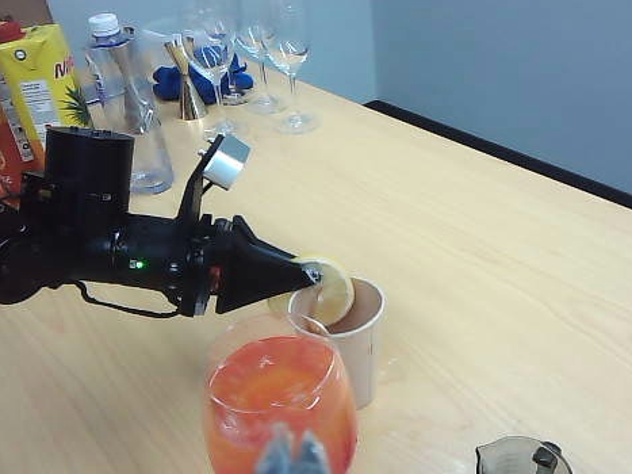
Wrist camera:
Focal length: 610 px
Point (68, 87) vs point (274, 104): is the first one nearer the camera?

yes

please estimate depth for point (443, 3)
Answer in a sentence.

Point (443, 3) has a depth from the camera of 229.2 cm.

camera to point (23, 19) distance pls
Answer in a sentence.

In this image, the depth of point (23, 19) is roughly 104.9 cm.

Report the depth difference of point (114, 351) with respect to point (214, 179). Answer in a sentence.

In this image, point (114, 351) is behind point (214, 179) by roughly 16.7 cm.

What distance separates point (339, 298) from the camera? Answer in a sentence.

Point (339, 298) is at a depth of 50.4 cm.

